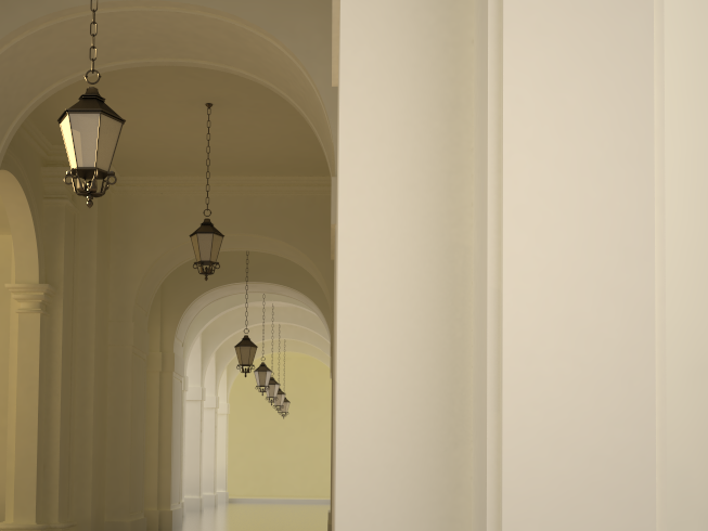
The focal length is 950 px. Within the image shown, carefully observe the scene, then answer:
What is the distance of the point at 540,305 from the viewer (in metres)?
3.54

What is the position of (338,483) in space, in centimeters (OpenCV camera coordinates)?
(-6, 88, 377)

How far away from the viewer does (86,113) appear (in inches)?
274

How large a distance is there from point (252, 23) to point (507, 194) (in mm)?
5909

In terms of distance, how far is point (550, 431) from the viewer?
3.44 metres

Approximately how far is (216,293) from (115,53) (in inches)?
493

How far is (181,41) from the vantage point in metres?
9.83

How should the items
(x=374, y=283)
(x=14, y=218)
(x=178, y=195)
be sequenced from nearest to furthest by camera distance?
(x=374, y=283) < (x=14, y=218) < (x=178, y=195)

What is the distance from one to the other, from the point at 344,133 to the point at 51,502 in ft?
40.2

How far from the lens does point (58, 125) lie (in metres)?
14.8

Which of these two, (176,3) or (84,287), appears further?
(84,287)

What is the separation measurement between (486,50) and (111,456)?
14124 mm

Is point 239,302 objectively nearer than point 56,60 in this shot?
No

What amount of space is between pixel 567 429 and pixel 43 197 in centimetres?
1353

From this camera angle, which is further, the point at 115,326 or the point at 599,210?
the point at 115,326

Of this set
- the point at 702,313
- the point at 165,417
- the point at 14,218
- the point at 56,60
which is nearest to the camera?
the point at 702,313

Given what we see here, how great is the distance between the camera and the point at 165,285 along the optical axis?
21.7m

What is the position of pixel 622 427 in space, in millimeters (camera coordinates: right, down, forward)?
(972, 586, 3449)

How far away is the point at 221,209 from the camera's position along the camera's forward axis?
17.4 meters

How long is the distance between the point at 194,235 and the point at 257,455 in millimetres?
30485

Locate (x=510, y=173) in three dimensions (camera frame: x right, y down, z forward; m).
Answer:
(0.57, -0.33, 3.64)

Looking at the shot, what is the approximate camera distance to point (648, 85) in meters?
3.72

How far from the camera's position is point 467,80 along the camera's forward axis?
13.6 feet
